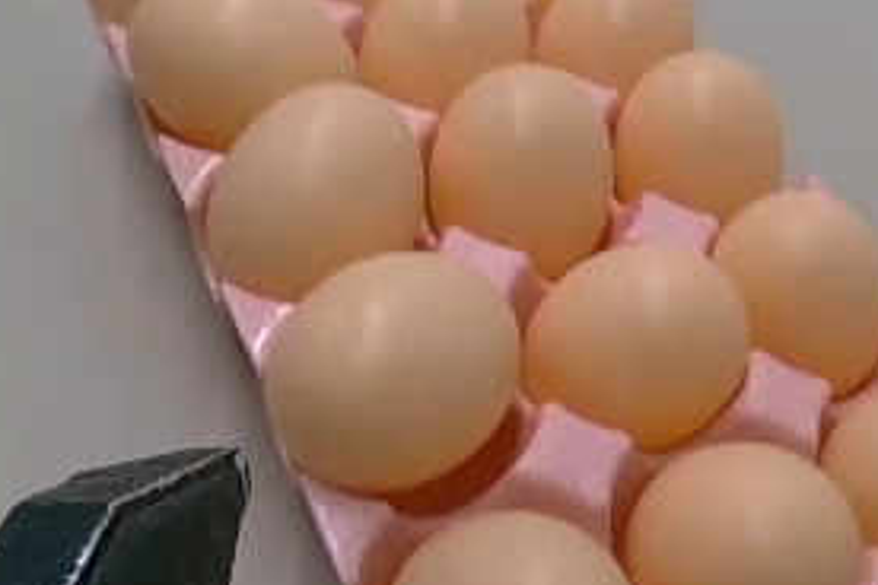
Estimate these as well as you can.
[request] From this photo, how wide is the eggs? In metres, please.
[reply] 0.040
[request] What's the z-distance of the eggs from the camera? In metres, please.
[reply] 0.257
